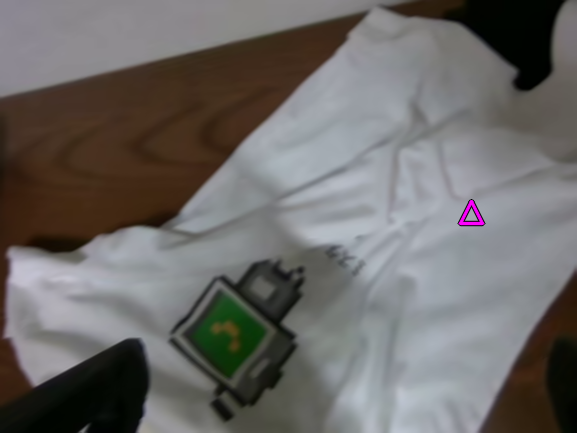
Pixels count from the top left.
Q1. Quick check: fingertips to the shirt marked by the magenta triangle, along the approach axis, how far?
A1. about 23.1cm

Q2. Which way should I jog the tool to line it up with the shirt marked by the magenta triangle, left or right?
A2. right

